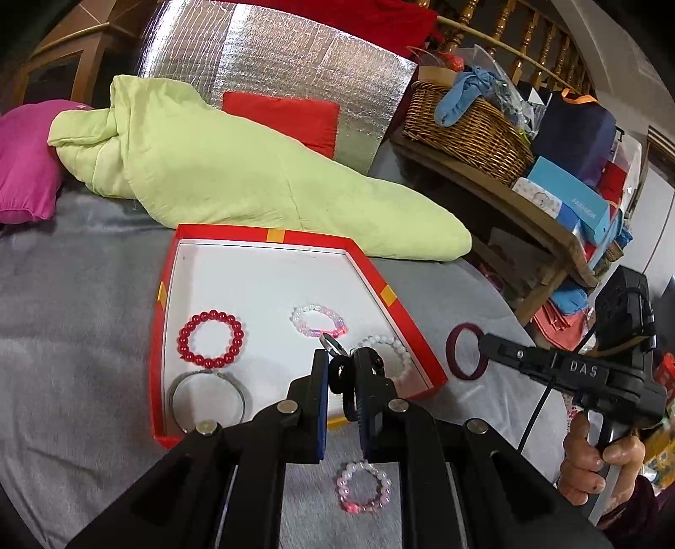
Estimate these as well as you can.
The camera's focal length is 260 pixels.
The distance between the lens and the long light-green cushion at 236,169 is 31.3 centimetres.
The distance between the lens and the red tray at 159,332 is 18.2 centimetres.
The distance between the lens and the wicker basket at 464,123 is 57.5 centimetres.
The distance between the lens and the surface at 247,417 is 17.6 centimetres.
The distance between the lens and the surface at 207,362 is 19.4 centimetres.
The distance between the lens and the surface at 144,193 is 25.7 centimetres.
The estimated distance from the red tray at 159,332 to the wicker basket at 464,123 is 83.9 centimetres.
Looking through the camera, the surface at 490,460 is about 5.0 centimetres away.
